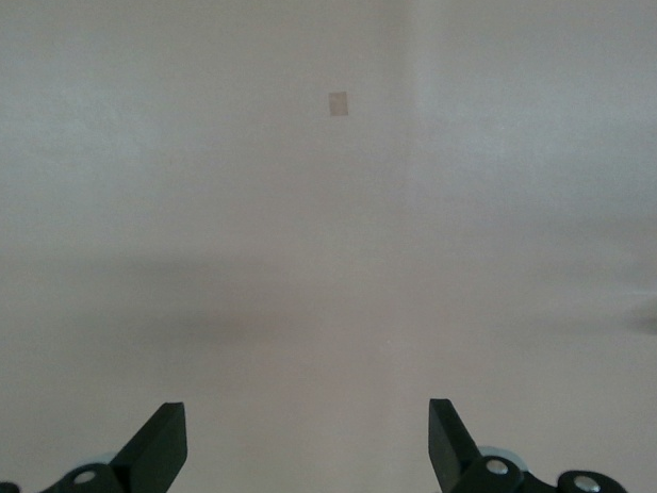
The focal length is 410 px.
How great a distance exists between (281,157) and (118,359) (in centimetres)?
37.0

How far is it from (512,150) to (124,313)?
0.575 metres

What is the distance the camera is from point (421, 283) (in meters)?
0.567

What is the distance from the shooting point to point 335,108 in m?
0.535

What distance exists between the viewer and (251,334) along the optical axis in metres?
0.581

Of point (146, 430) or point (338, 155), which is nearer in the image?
point (146, 430)

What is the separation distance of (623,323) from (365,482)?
0.440 metres

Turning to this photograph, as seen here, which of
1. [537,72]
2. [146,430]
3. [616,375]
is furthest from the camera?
[616,375]

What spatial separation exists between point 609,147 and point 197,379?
2.129ft

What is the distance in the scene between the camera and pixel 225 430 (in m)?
0.603

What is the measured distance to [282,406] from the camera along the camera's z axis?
59.6 centimetres

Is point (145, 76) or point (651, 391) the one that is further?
point (651, 391)

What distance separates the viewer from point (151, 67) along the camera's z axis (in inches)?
20.90

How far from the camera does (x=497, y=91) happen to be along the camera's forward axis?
1.735 feet

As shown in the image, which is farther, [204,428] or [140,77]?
[204,428]

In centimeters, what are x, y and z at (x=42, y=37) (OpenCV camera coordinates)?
(-36.1, -26.3, 52.7)

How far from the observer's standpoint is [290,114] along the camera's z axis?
53.8cm

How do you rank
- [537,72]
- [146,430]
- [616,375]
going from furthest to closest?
[616,375] > [537,72] > [146,430]

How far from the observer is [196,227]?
1.838ft

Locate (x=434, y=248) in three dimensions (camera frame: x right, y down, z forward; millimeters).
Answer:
(145, 3, 560)

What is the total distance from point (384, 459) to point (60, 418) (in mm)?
482

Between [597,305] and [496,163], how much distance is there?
249mm

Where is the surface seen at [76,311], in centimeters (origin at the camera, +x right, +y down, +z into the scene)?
(-35.4, 9.1, 57.9)
